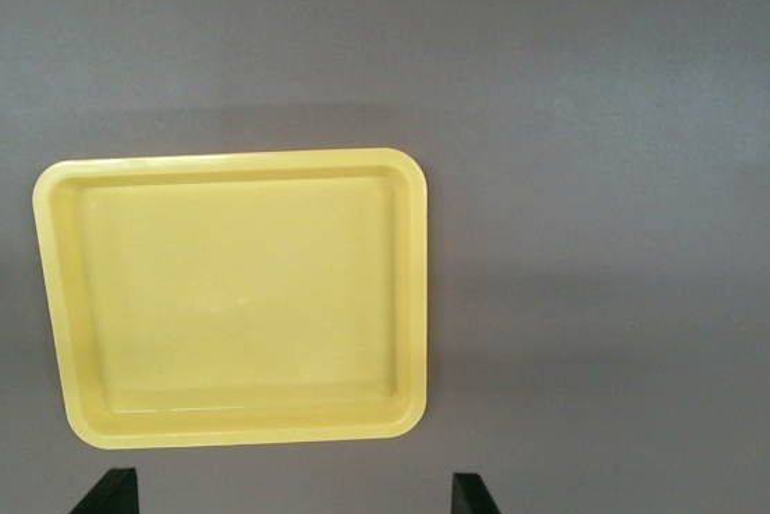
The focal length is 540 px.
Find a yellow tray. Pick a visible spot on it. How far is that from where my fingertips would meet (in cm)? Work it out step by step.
Where the fingertips would meet: pixel (300, 484), depth ≈ 16.4 cm
Yellow tray: pixel (238, 296), depth ≈ 50.4 cm
Forward = object depth - fingertip depth = 50.4 - 16.4 = 34.0 cm
Right of the fingertips ≈ -8.0 cm
Down from the fingertips ≈ -5.2 cm
Distance = √(forward² + right² + down²) = √(34.0² + (-8.0)² + (-5.2)²) = 35.3 cm
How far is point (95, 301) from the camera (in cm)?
50.2
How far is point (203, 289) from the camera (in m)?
0.501
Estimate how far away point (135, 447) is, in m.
0.512
